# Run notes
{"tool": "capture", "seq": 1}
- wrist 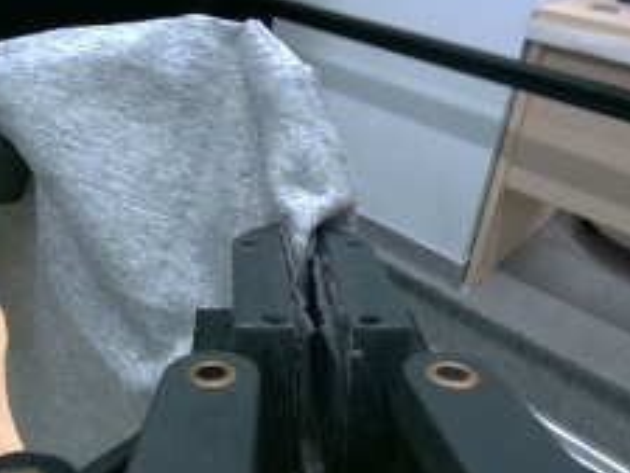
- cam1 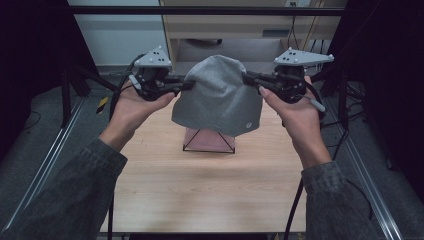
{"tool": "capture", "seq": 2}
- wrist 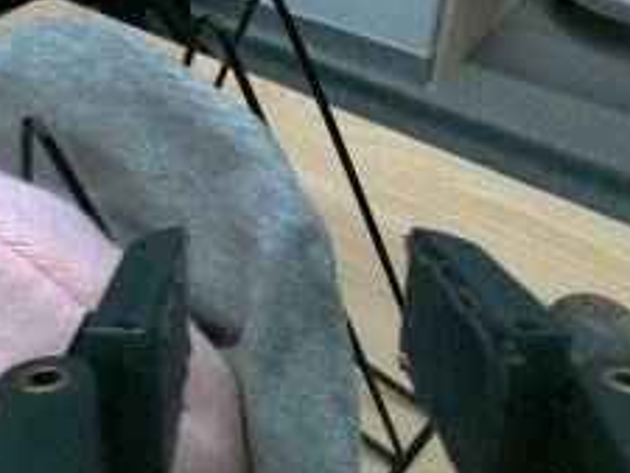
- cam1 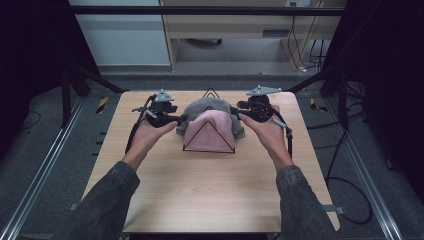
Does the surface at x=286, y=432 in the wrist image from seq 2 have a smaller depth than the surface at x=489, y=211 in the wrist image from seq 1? Yes.
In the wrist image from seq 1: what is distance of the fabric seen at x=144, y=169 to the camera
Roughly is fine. Around 16 centimetres.
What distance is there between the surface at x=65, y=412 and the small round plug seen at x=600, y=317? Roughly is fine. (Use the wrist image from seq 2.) Around 32 centimetres.
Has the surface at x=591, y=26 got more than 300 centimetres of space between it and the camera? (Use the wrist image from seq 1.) No.
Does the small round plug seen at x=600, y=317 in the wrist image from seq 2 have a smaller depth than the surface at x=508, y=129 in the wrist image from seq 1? Yes.
